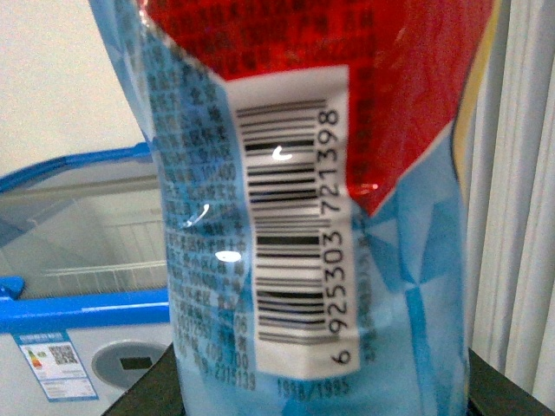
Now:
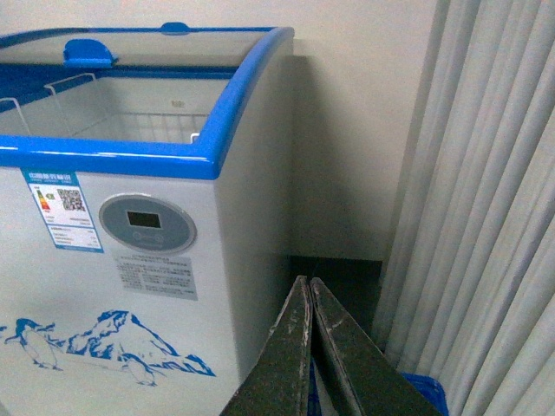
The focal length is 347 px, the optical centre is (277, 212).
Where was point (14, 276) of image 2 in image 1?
out of view
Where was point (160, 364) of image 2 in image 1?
out of view
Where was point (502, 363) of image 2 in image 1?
out of view
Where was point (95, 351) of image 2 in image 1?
out of view
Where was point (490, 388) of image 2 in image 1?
out of view
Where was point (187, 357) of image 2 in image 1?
out of view
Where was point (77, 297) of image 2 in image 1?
out of view
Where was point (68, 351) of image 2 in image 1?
out of view
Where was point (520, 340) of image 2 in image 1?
out of view
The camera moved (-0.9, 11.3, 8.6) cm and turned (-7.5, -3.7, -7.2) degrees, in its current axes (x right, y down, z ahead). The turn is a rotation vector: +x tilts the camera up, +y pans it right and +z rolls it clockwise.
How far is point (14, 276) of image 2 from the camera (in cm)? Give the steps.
In image 1: out of view, so can't triangulate
Estimated depth ≈ 46.2 cm
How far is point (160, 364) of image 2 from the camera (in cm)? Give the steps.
In image 1: out of view, so can't triangulate
Estimated depth ≈ 52.0 cm
